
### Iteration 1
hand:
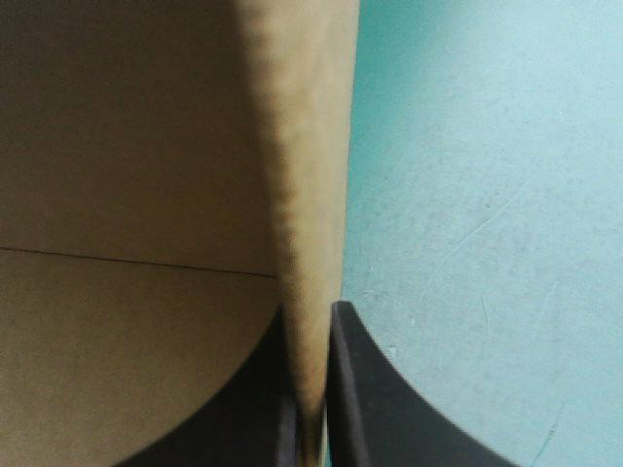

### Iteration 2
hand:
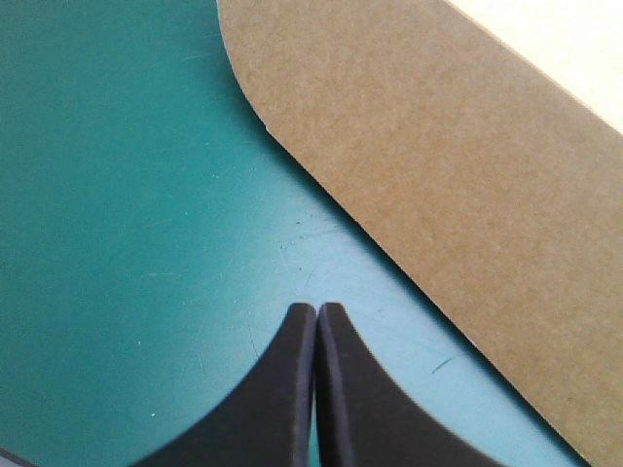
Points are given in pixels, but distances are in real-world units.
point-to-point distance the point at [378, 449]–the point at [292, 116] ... 194 mm
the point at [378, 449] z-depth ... 63 mm
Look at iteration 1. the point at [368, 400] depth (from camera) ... 77 mm
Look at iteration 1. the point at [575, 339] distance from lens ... 212 mm
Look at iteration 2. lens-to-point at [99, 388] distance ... 221 mm
